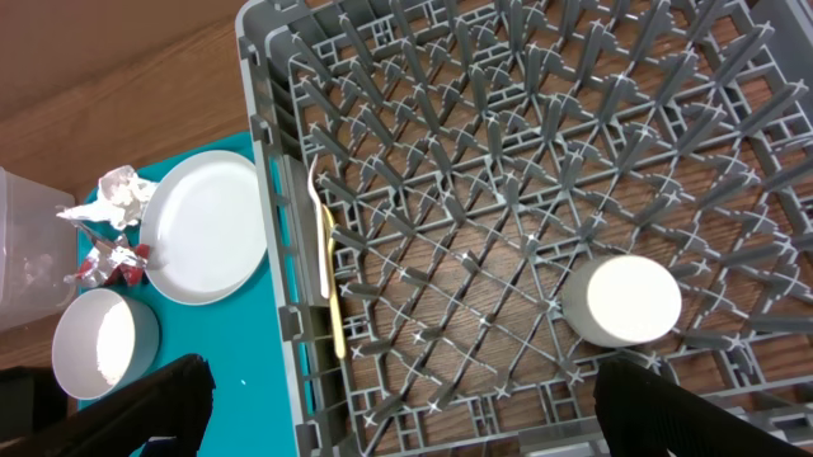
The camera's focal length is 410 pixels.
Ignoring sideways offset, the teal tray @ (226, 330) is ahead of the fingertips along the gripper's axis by 0.305 m.
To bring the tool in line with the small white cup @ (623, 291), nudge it right.
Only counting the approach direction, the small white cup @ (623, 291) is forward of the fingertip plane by 0.158 m.
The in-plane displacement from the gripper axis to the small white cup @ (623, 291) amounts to 0.144 m right and 0.080 m down.
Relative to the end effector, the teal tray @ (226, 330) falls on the left.
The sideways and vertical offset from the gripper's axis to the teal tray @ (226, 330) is 0.203 m left and 0.232 m down.
